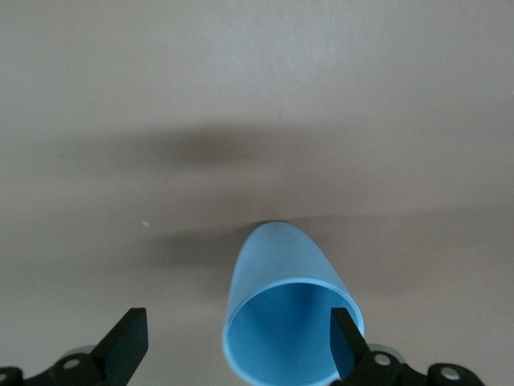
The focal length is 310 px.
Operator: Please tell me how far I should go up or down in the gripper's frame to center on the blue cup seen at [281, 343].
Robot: Down by 4.3 cm.
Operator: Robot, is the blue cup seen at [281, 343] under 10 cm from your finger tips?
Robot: Yep.
